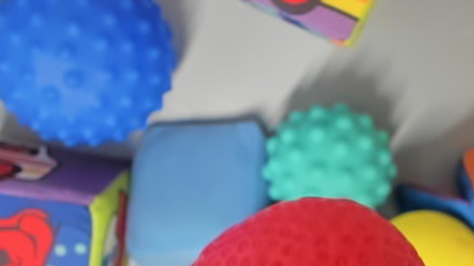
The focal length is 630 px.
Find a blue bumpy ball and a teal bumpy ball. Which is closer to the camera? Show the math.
Blue bumpy ball: at (76, 40), depth: about 26.7 cm
Teal bumpy ball: at (330, 152), depth: about 30.2 cm
Compare the depths: 26.7 < 30.2
Closer to the camera: blue bumpy ball
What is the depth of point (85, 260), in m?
0.302
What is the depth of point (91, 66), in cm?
27.0
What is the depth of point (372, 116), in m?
0.355
